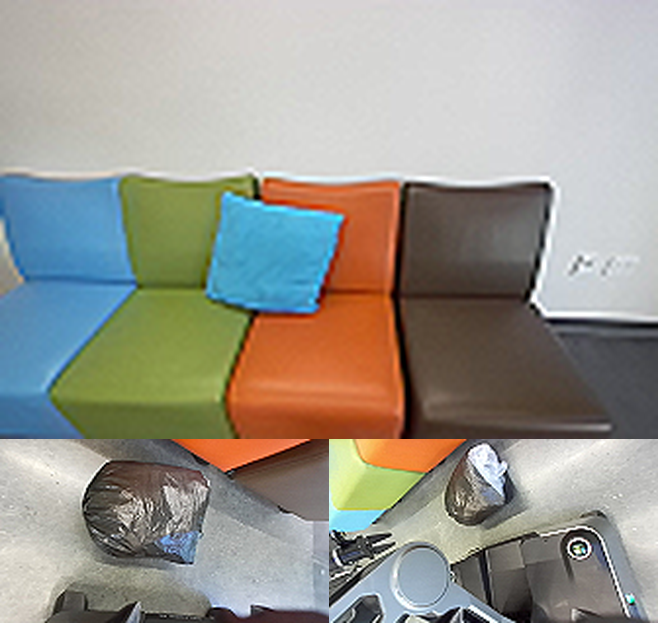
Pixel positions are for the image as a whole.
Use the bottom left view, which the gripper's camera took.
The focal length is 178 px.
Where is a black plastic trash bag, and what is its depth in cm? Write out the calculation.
Location: (137, 502)
Opposite edges: (83, 504), (203, 517)
Size in the image = √((203 - 83)² + (517 - 504)²) = 121 px
True size ≈ 31.8 cm
Distance from the camera = focal length × true size / size in the image = 178 × 31.8 / 121 = 46.8 cm
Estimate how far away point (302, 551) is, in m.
1.20
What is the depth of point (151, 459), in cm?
66.1
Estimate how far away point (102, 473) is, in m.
0.44
